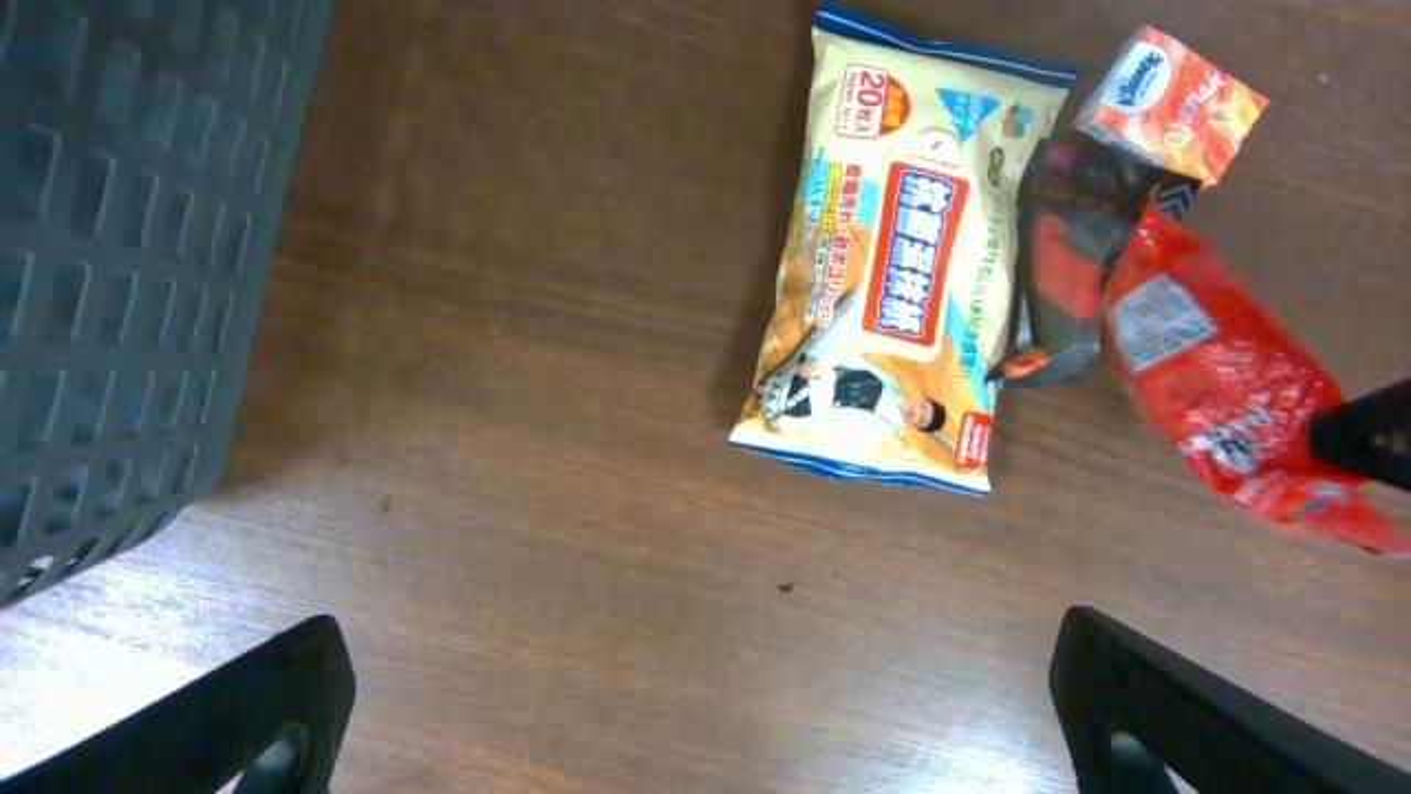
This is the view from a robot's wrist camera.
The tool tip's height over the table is 29 cm.
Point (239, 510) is 0 cm above the table.
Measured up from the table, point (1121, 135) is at 4 cm.
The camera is 38 cm above the table.
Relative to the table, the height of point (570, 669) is 0 cm.
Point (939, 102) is 3 cm above the table.
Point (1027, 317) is 2 cm above the table.
